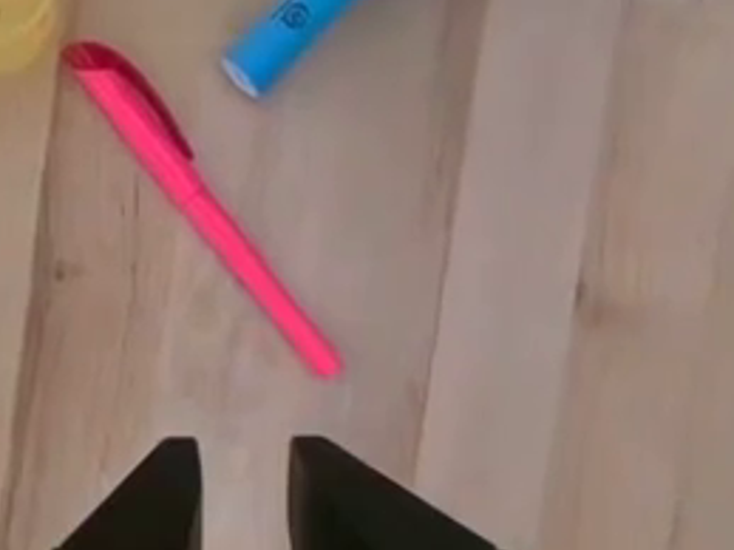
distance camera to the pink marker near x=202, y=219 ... 299 millimeters.
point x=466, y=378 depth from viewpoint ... 328 millimeters.
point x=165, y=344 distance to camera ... 302 millimeters.
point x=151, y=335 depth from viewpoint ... 301 millimeters.
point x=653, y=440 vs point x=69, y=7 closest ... Point x=69, y=7.
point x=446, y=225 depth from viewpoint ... 327 millimeters.
